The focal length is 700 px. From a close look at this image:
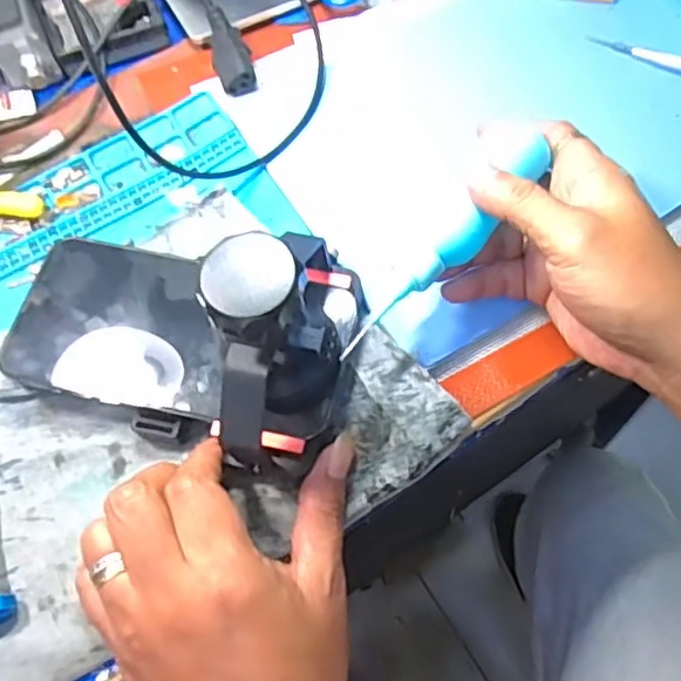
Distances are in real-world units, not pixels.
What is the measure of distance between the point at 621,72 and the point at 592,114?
0.04m

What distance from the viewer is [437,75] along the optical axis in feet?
1.39

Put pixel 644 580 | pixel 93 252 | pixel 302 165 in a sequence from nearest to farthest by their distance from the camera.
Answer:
pixel 93 252 → pixel 302 165 → pixel 644 580

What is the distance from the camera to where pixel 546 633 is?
55.4cm

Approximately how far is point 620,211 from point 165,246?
0.24m

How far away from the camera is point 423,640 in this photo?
1.06m

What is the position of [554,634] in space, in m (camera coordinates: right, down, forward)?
(0.171, 0.231, 0.548)

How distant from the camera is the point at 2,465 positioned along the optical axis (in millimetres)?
353

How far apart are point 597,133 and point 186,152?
24.8 centimetres

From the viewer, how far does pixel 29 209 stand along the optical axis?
40.9cm

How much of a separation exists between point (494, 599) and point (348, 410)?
80.1 cm

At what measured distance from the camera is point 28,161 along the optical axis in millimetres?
434

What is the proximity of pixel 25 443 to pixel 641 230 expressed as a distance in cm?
30.4

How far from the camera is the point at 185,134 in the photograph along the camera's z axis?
1.390ft

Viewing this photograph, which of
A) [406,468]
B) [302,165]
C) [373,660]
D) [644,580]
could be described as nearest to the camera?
[406,468]

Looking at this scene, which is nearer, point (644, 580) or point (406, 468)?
point (406, 468)

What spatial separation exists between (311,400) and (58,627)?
145 millimetres

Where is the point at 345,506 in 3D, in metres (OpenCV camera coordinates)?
(0.003, 0.077, 0.333)

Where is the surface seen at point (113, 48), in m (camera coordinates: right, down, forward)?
(-0.143, -0.186, 0.449)

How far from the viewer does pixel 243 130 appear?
1.378 feet

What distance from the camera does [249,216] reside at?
1.301ft

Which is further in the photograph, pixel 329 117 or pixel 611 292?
pixel 329 117

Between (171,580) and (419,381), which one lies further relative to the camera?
(419,381)
